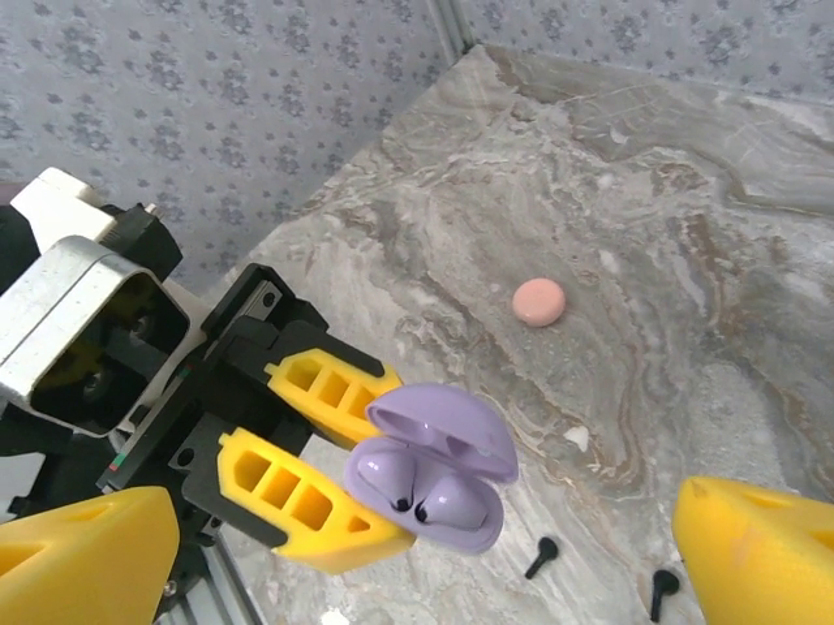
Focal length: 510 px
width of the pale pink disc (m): 0.048
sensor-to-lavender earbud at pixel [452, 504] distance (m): 0.138
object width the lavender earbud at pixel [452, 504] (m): 0.016
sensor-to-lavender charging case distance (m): 0.140
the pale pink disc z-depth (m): 0.478
